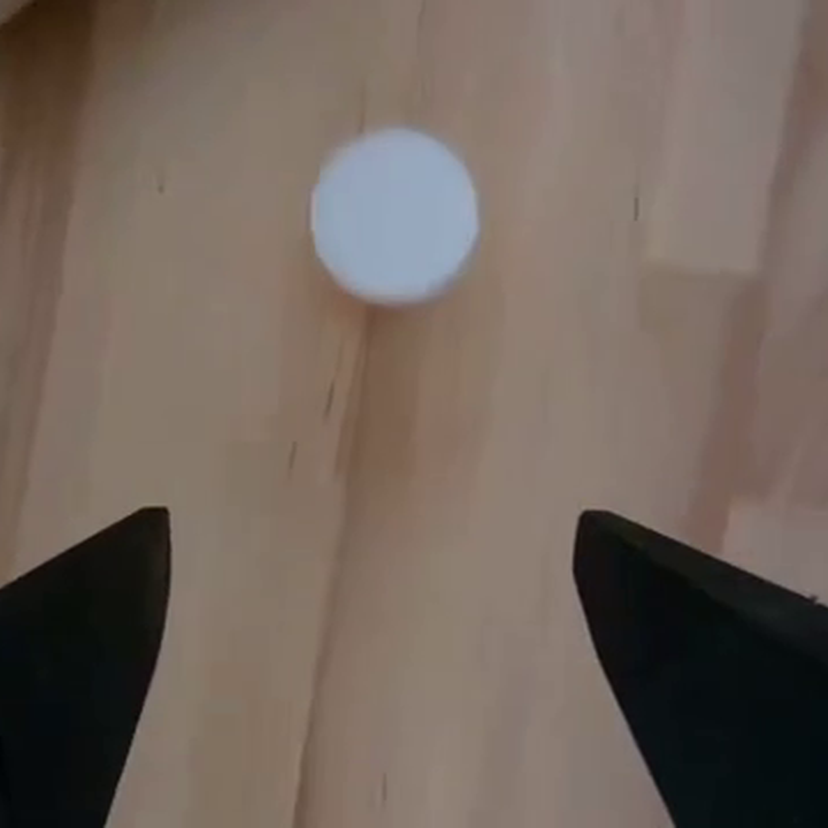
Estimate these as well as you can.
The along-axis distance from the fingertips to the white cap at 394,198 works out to eleven centimetres.
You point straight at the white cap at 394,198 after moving one centimetre to the right and four centimetres up.
